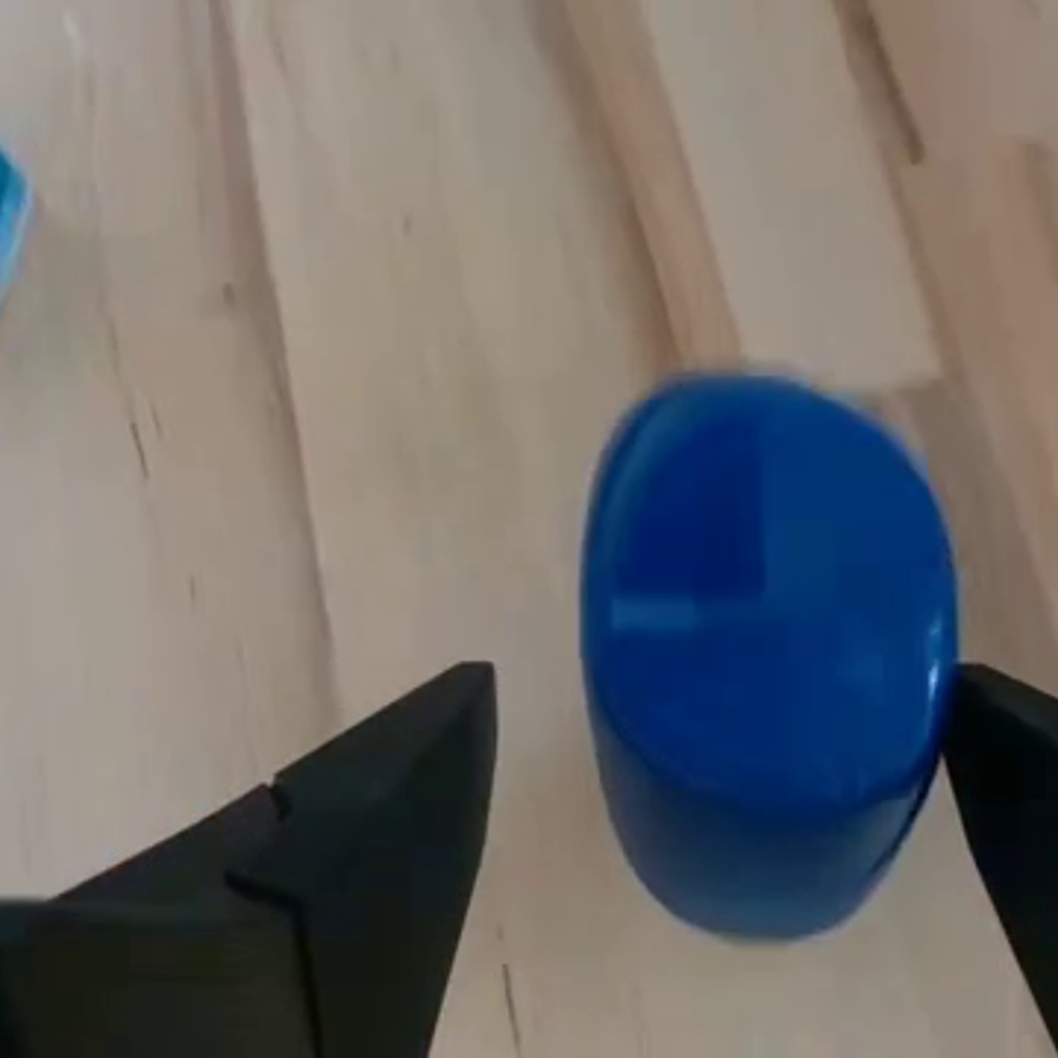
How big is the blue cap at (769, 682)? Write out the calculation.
Physical size ≈ 6.5 cm
Edges: (769, 380), (769, 936)
Size in pixels = 936 − 380 = 556 px
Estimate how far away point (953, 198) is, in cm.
21.3
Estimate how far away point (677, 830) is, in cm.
9.8
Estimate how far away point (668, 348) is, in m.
0.201
